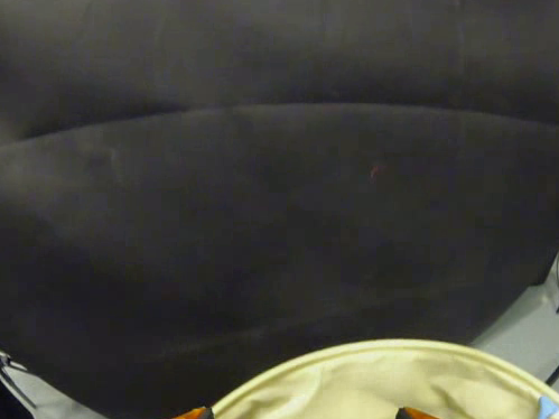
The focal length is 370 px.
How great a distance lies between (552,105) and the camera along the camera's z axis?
48.4 cm

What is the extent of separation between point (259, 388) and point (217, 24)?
0.451m

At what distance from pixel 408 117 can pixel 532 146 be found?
28.2 cm

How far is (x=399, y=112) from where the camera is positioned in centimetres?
45.4

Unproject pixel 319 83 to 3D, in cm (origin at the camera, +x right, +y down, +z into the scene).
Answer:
(4.7, -17.8, 41.6)

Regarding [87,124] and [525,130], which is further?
[525,130]

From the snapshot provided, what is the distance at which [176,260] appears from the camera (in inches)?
18.52

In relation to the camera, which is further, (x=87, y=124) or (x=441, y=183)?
(x=441, y=183)

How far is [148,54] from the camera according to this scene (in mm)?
354

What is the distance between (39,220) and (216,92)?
283mm

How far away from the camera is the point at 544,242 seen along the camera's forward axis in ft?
2.184

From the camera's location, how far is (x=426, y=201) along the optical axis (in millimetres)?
531

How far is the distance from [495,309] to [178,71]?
0.890 m

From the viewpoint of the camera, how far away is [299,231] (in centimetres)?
50.2

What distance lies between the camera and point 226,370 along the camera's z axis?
0.596 m

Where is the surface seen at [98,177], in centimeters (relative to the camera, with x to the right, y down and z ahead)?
(-21.8, -5.0, 39.2)

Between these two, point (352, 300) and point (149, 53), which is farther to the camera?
point (352, 300)

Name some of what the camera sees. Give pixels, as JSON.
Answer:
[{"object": "cream laundry hamper", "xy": [306, 389]}]
